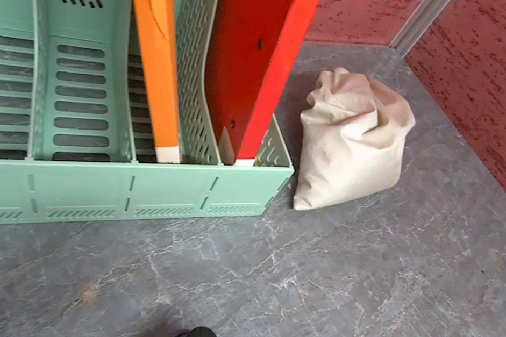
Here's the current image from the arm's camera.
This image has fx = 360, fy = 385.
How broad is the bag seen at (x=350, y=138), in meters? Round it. ~0.12 meters
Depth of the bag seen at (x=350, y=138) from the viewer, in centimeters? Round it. ~43 centimeters
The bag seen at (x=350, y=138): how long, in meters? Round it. ~0.17 meters
